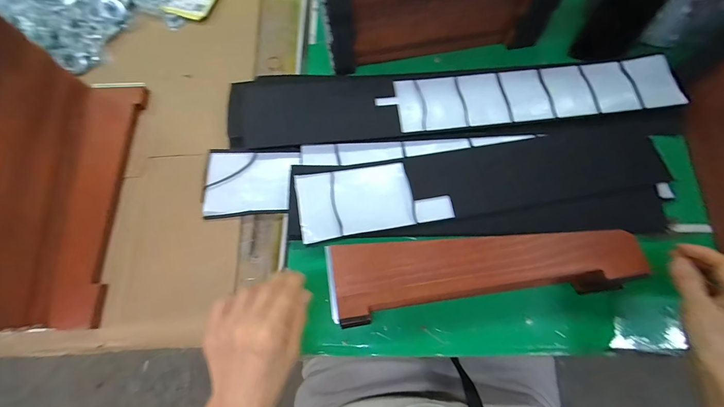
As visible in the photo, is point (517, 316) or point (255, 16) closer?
point (517, 316)

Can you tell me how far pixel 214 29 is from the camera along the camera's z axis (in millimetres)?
525

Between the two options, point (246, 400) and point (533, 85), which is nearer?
point (246, 400)

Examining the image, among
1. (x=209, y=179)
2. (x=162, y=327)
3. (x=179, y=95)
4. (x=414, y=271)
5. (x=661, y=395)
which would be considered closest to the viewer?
(x=414, y=271)

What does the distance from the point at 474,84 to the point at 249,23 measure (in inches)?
15.39

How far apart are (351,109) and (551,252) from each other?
31.5 cm

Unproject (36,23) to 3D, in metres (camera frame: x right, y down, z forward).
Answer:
(-0.517, -0.285, 0.487)

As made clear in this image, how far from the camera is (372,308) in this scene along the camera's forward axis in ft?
1.084

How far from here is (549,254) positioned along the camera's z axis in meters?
0.348

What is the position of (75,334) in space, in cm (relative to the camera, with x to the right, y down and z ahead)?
(-34.1, 15.6, 36.5)

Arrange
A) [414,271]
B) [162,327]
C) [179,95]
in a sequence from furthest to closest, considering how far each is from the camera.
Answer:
[179,95]
[162,327]
[414,271]

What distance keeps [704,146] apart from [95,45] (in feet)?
3.098

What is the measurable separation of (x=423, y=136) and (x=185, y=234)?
1.169 feet

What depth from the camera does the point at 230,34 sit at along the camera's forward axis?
522 millimetres

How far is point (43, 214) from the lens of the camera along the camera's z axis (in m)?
0.375

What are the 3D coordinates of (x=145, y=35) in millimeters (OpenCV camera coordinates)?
(-368, -286, 521)

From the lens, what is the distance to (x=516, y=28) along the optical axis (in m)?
0.496

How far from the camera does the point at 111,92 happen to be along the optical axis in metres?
0.458

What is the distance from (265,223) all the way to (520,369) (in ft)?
1.461

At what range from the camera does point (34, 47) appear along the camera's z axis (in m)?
0.379

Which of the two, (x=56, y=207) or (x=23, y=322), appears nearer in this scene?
(x=23, y=322)

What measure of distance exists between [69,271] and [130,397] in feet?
2.801

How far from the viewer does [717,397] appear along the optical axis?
26.6 centimetres
